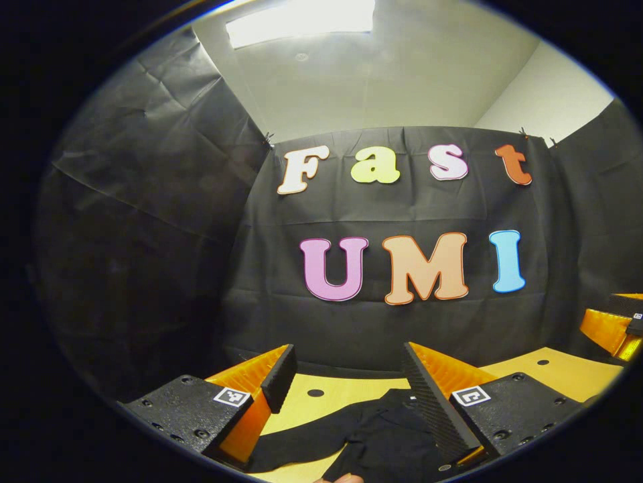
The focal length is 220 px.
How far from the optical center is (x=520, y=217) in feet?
1.914

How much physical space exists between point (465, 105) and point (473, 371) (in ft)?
7.306

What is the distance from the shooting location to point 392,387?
20.04 inches

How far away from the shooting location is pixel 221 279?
0.901 meters

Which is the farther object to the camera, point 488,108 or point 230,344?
point 488,108

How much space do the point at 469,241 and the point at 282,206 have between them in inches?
34.66

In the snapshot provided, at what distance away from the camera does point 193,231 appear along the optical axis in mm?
697

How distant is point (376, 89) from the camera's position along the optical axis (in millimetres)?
1415

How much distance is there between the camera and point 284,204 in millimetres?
1056

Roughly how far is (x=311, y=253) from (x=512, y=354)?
1019 millimetres

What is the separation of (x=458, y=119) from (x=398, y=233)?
177.3 centimetres

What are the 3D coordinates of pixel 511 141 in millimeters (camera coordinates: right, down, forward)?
(950, -612, 639)

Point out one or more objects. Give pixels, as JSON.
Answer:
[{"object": "yellow table", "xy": [552, 369]}]

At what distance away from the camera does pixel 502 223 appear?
2.053ft

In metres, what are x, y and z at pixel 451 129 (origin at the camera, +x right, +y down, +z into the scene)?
(0.657, -0.686, 0.814)

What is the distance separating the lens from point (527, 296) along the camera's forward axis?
1.662ft

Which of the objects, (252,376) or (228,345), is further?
(228,345)

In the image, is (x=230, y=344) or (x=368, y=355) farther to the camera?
(x=230, y=344)
